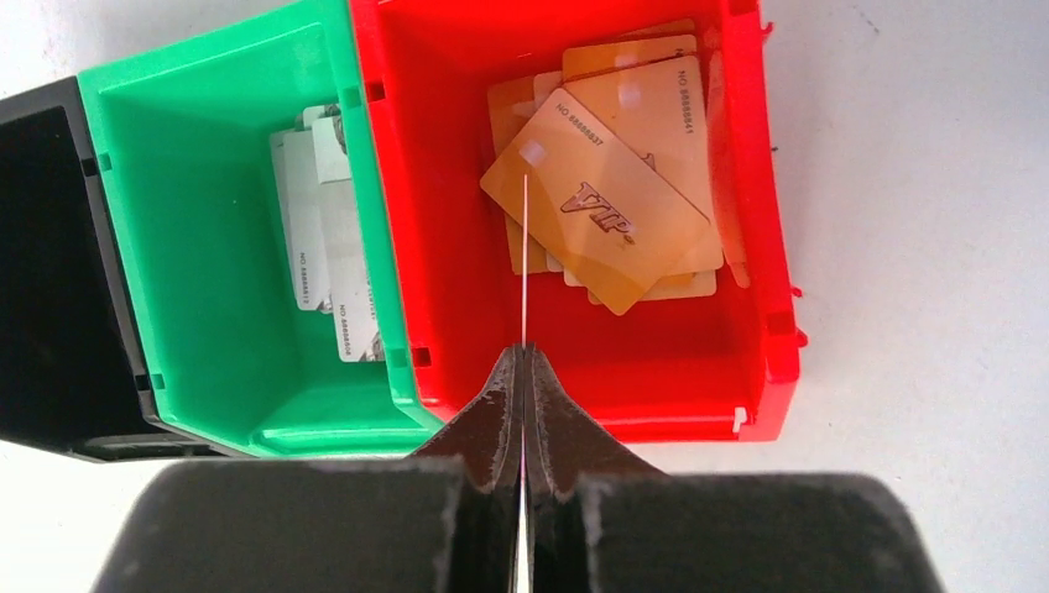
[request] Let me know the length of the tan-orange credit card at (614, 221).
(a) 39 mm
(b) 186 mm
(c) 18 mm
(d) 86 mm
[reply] d
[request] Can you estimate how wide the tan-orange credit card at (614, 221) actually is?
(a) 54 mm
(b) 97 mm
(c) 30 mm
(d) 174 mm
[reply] a
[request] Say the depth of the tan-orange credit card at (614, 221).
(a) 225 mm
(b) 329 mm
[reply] a
